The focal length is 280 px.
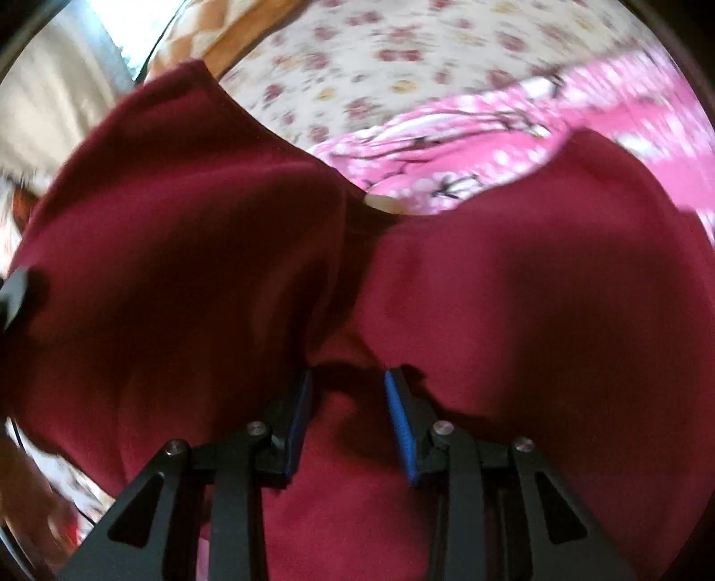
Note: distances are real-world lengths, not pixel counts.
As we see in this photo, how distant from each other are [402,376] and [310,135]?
0.31 m

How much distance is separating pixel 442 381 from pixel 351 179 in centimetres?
24.8

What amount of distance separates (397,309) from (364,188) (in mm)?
200

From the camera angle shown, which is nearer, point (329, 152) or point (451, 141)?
point (451, 141)

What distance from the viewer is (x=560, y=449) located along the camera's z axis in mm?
71

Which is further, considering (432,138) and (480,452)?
(432,138)

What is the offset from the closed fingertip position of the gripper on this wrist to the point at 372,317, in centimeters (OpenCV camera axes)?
(1.2, -3.0, 0.6)

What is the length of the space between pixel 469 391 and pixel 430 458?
41 mm

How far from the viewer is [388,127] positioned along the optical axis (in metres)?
0.23

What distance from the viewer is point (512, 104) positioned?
16.5cm

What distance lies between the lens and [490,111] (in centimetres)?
17.8

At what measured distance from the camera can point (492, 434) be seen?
0.09 m

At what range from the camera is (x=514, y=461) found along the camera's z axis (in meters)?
0.06

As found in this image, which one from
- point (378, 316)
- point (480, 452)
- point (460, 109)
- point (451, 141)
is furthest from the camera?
point (451, 141)

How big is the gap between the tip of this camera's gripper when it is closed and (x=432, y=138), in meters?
0.23

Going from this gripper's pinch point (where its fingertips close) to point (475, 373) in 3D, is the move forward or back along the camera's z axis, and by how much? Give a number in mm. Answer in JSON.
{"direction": "back", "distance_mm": 30}

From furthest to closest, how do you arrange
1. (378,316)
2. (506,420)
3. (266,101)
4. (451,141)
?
1. (266,101)
2. (451,141)
3. (378,316)
4. (506,420)

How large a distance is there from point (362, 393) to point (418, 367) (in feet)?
0.09

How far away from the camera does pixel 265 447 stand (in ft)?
0.24

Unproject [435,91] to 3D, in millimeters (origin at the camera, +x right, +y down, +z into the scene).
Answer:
(90, -212, 200)

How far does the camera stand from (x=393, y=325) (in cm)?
12.9

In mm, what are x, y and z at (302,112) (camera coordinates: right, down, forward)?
(-55, -247, 285)

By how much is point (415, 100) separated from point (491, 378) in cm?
26.5

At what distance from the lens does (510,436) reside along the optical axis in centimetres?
8.4

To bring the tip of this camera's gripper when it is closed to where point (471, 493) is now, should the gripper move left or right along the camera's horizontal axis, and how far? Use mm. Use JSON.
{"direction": "right", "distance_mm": 30}

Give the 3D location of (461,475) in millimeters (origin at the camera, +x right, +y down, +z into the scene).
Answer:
(30, 44, 56)
